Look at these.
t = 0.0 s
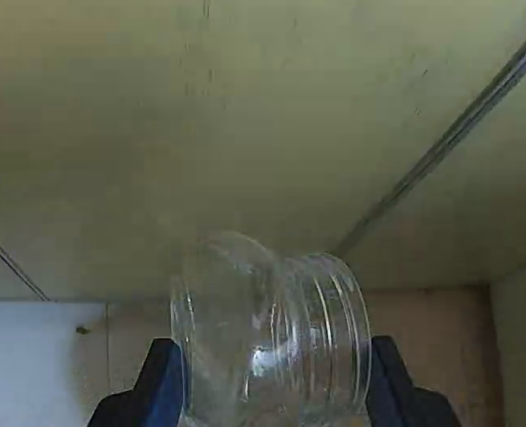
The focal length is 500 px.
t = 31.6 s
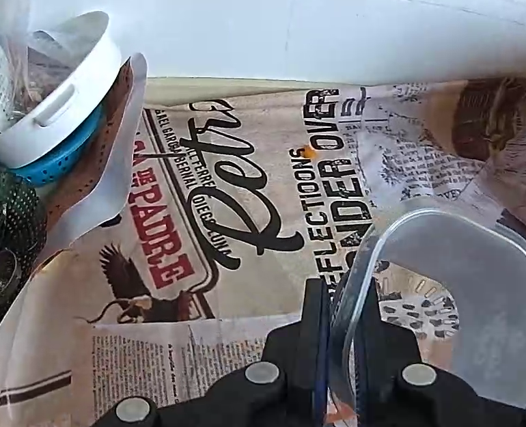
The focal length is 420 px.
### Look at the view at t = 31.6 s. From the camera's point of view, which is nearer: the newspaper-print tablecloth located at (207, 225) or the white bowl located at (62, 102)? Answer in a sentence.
The white bowl is the nearer one.

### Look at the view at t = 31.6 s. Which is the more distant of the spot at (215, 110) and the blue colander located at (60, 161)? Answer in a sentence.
It's the spot at (215, 110).

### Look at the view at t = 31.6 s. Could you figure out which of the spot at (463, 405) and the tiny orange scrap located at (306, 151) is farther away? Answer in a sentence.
The tiny orange scrap located at (306, 151) is more distant.

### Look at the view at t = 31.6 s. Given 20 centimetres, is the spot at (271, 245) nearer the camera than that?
no

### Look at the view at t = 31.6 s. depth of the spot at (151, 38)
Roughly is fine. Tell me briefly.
Estimated at 46 centimetres.

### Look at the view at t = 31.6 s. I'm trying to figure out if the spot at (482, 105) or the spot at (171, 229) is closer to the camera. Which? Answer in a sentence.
The spot at (171, 229) sits closer.

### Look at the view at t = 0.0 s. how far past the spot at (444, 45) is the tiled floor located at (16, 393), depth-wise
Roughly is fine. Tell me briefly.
Approximately 37 centimetres.

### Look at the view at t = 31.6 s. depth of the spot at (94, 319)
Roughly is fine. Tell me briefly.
33 centimetres, roughly.

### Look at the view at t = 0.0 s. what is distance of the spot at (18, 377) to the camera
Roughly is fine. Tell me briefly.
62 centimetres or so.

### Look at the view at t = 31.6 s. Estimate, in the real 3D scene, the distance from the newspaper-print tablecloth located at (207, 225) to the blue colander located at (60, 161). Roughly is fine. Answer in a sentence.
I get 17 centimetres.

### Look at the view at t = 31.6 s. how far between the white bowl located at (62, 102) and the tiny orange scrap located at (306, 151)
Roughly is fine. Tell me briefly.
Roughly 28 centimetres in a straight line.

